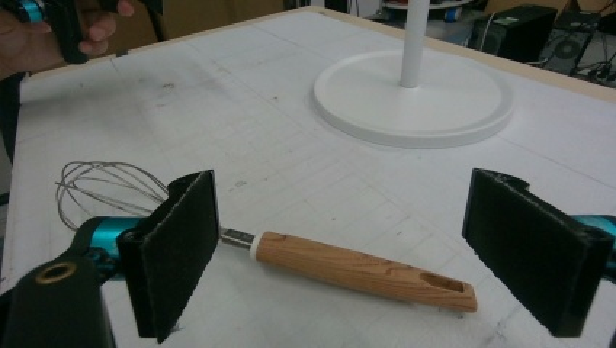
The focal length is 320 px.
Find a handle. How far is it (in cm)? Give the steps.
Pixel: (363, 270)
Edge pixels: (253, 244), (475, 300)
Size in the image = √((475 - 253)² + (300 - 244)²) = 229 px
Actual size ≈ 11.9 cm
Distance from the camera = focal length · actual size / size in the image = 320 · 11.9 / 229 = 16.6 cm
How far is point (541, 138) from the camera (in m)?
0.271
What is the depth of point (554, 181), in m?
0.230
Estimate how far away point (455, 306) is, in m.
0.157
